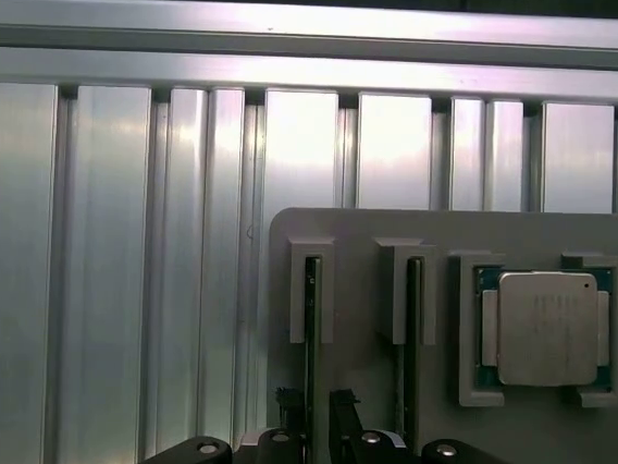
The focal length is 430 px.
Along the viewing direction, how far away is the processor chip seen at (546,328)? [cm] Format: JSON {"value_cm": 16.1}
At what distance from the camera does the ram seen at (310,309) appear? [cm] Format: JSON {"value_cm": 15.0}
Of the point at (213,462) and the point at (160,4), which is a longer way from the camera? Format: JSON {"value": "point at (160,4)"}
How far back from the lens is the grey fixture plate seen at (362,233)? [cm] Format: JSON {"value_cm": 17.5}
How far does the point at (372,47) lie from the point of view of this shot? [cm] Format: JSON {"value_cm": 18.7}
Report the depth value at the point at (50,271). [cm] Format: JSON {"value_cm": 17.5}
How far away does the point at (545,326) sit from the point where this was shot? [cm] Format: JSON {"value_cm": 16.1}
